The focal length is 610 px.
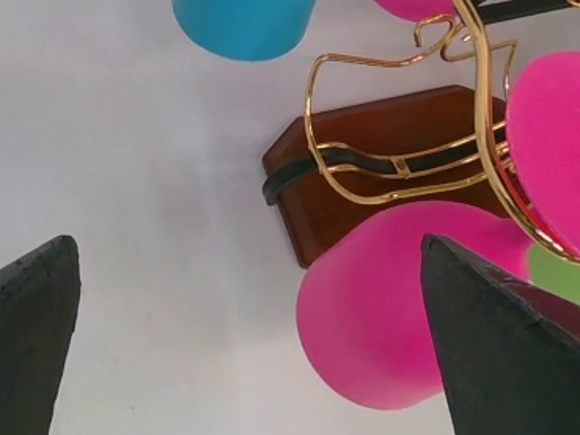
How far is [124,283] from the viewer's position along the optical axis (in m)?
0.409

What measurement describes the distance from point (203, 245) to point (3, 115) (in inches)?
7.12

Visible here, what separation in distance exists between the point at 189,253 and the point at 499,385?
0.335 meters

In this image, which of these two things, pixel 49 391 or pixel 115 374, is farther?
pixel 115 374

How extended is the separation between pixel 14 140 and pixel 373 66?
292 millimetres

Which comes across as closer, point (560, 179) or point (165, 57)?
point (560, 179)

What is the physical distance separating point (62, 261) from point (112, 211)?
304 millimetres

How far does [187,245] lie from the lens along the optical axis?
16.79 inches

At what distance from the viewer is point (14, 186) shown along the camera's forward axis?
0.421 m

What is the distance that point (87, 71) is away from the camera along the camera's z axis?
1.537 feet

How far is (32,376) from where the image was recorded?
0.382ft

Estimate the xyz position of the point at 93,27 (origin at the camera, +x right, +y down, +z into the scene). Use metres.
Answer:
(-0.162, -0.157, 0.486)

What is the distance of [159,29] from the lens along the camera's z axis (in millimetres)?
497

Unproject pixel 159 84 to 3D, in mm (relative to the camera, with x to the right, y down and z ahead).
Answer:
(-104, -106, 475)

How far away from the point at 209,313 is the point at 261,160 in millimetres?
122

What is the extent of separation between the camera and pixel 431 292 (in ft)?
0.474

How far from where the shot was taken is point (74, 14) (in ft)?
1.601

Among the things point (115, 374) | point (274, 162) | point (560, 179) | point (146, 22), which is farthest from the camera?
point (146, 22)

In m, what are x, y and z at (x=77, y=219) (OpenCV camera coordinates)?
(-0.148, 0.001, 0.420)

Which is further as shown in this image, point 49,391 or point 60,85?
point 60,85

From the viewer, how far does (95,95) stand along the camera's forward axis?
46.1 cm

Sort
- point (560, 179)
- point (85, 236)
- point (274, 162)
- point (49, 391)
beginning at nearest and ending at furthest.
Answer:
point (49, 391)
point (560, 179)
point (85, 236)
point (274, 162)

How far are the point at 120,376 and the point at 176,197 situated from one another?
0.422ft
